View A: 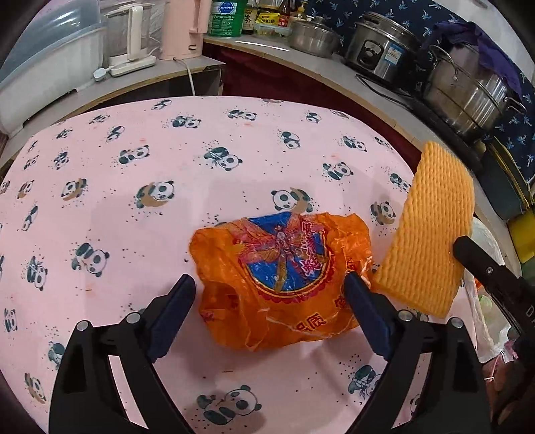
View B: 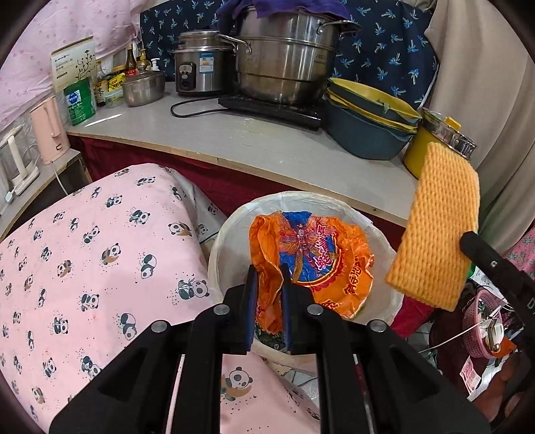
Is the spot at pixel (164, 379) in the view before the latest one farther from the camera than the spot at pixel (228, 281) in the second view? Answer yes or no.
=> No
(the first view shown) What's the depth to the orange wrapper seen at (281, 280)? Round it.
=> ~10 cm
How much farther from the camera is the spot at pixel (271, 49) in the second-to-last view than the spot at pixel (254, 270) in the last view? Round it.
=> 35 cm
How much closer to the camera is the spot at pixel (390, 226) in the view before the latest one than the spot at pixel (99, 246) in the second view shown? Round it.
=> 4 cm
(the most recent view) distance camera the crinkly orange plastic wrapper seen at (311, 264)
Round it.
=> ~13 cm
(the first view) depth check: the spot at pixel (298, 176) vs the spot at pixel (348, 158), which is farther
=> The spot at pixel (348, 158)
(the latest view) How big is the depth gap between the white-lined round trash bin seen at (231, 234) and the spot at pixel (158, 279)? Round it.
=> ~6 cm
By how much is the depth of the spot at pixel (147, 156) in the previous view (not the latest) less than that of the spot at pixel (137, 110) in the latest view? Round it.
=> 37 cm
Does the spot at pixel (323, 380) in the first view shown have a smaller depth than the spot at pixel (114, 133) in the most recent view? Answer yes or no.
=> Yes
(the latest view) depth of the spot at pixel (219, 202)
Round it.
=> ~55 cm
